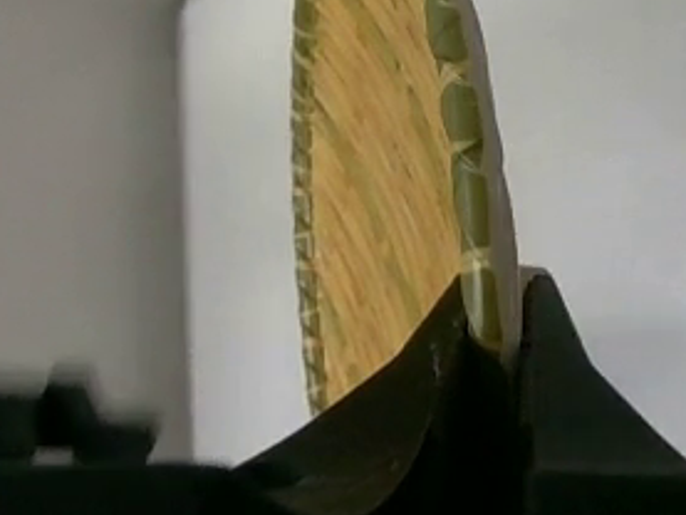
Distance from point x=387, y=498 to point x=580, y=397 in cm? 3.3 centimetres
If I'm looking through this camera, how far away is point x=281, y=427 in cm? 80.4 centimetres
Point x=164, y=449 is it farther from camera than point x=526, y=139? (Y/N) Y
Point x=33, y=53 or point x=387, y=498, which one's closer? point x=387, y=498
